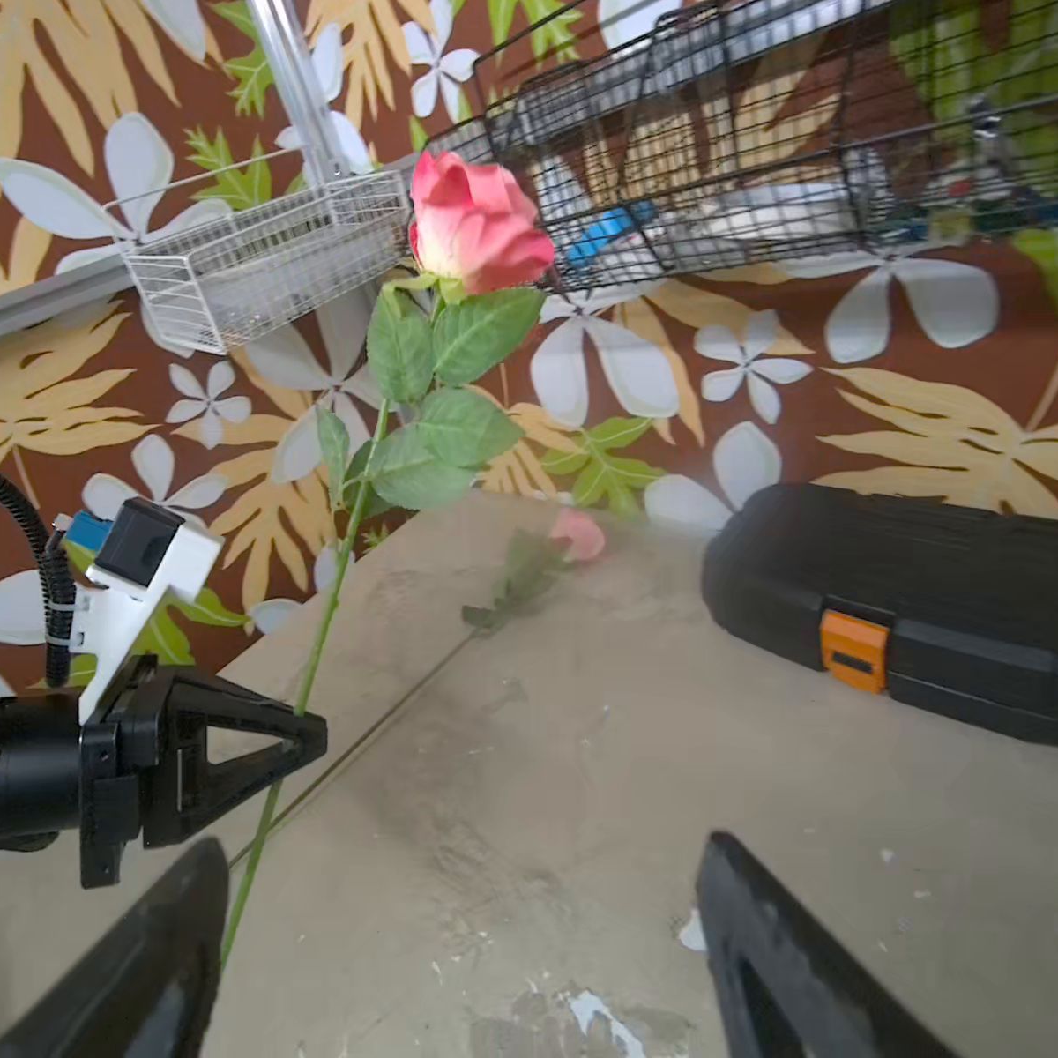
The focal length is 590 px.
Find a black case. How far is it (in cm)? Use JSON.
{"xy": [1023, 607], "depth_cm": 34.7}
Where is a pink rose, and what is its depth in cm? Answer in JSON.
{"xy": [476, 240], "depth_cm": 25.2}
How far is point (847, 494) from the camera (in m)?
0.481
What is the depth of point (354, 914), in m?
0.406
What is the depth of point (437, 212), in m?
0.261
